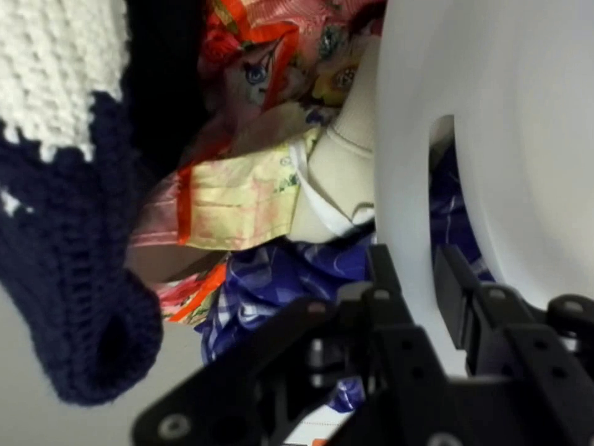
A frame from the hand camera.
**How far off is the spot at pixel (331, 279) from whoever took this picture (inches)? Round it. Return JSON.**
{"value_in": 10}

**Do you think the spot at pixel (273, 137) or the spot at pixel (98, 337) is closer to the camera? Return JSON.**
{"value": "spot at pixel (98, 337)"}

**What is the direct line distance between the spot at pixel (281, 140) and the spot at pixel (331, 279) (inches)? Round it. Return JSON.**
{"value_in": 3}

